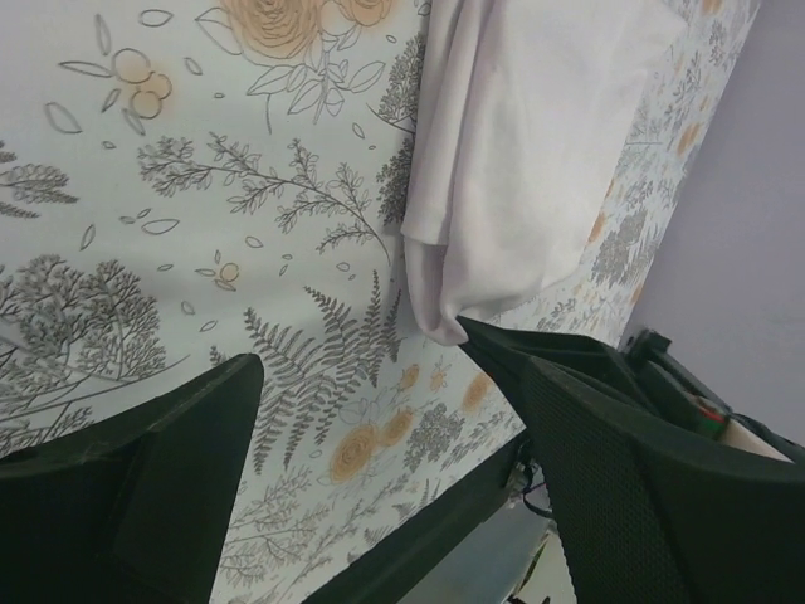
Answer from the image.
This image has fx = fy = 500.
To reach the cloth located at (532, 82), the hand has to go right.
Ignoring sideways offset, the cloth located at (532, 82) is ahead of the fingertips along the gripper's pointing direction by 0.15m.
